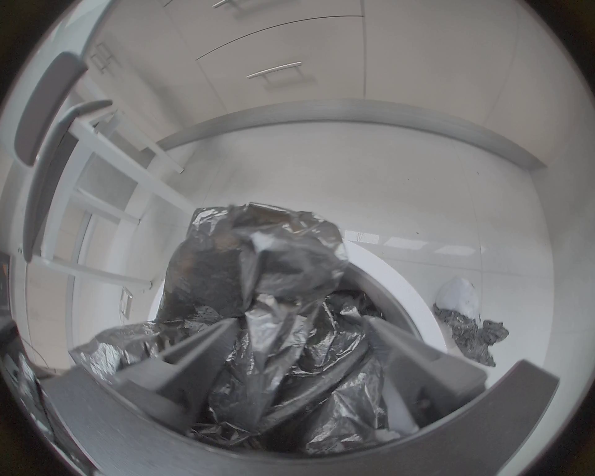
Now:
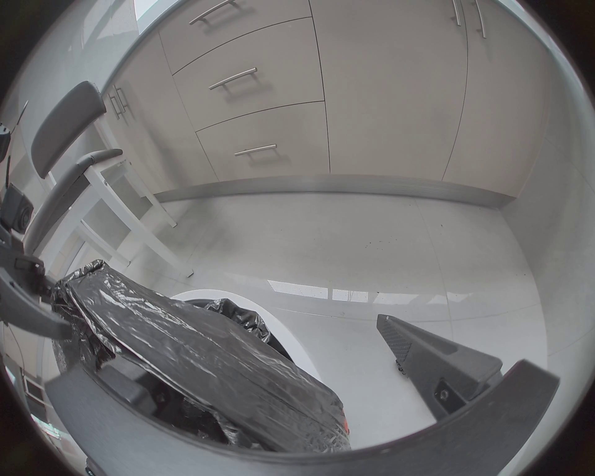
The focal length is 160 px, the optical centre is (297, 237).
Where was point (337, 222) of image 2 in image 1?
[372, 154]
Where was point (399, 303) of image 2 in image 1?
[438, 247]
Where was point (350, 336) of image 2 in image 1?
hidden
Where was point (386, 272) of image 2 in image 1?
[426, 212]
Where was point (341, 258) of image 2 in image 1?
[378, 193]
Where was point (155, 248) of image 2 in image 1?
[165, 194]
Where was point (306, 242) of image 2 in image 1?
[337, 174]
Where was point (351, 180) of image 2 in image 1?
[386, 109]
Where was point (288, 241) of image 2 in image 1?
[316, 173]
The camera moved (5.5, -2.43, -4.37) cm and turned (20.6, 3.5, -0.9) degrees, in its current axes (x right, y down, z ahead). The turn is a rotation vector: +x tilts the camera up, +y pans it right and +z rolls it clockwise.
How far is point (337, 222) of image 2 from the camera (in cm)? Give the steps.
Same point in image 1: (372, 154)
Lens distortion: too large to triangulate
Estimated depth ≈ 50.6 cm
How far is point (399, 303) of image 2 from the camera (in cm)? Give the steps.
Same point in image 1: (438, 247)
Lens distortion: too large to triangulate
Estimated depth ≈ 31.5 cm
